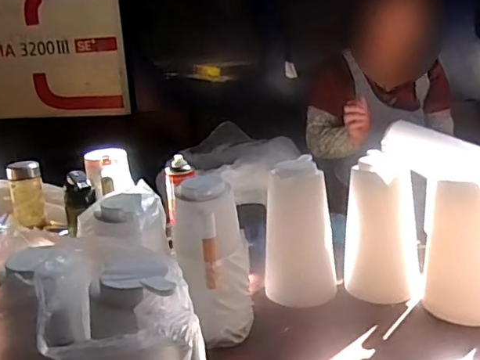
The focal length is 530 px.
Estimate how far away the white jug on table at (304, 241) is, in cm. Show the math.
Edges: (302, 154), (302, 308)
Real size: about 26.8 cm
Size in the image = 308 - 154 = 154 px
Depth = focal length * real size / size in the image = 530 * 26.8 / 154 = 92.2 cm
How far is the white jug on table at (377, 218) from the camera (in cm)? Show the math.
Edges: (381, 152), (381, 304)
Real size: about 26.9 cm
Size in the image = 304 - 152 = 152 px
Depth = focal length * real size / size in the image = 530 * 26.9 / 152 = 93.8 cm
